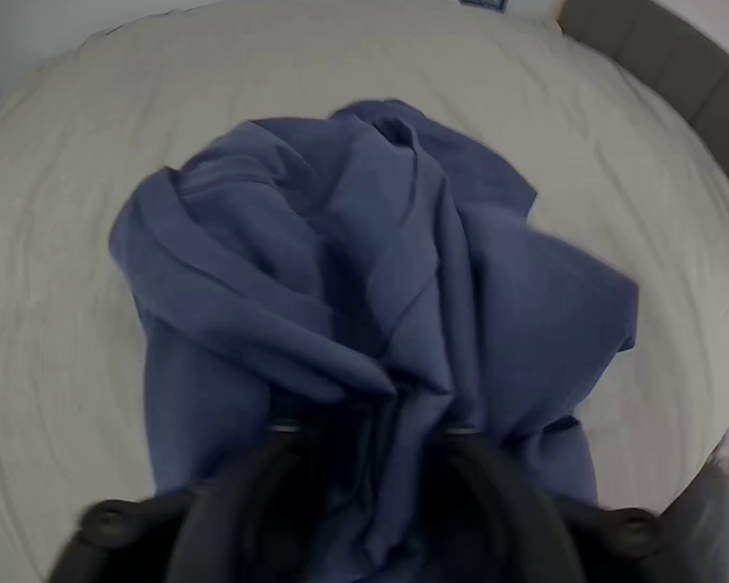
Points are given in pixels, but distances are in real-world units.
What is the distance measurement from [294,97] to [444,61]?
0.731ft

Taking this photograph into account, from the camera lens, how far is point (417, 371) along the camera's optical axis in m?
0.102

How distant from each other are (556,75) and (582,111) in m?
0.121

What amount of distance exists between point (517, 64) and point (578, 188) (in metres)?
0.289

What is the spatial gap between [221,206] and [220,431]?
90mm

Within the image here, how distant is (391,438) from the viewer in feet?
0.310

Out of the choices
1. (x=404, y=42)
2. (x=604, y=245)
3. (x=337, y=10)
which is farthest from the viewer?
(x=337, y=10)

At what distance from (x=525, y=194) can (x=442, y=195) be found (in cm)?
11.1

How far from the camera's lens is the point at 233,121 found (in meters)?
0.217

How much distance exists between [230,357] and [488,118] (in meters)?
0.308

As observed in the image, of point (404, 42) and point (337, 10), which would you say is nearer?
point (404, 42)

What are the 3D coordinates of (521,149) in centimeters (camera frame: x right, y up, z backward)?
(14.9, 13.5, -24.4)

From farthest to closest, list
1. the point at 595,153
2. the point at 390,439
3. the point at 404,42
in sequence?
the point at 404,42
the point at 595,153
the point at 390,439

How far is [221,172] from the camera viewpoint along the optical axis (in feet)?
0.425

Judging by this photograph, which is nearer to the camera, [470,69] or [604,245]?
[604,245]

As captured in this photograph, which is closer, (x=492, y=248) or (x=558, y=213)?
(x=492, y=248)

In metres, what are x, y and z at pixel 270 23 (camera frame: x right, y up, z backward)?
(-0.162, 0.436, -0.354)

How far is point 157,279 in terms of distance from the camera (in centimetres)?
9.8

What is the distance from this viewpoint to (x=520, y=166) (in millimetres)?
232

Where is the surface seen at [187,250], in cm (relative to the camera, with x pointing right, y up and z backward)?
(-6.7, 1.4, -10.2)

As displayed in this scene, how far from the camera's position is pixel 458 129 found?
0.795ft

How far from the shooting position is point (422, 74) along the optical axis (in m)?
0.285

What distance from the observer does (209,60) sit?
276 mm
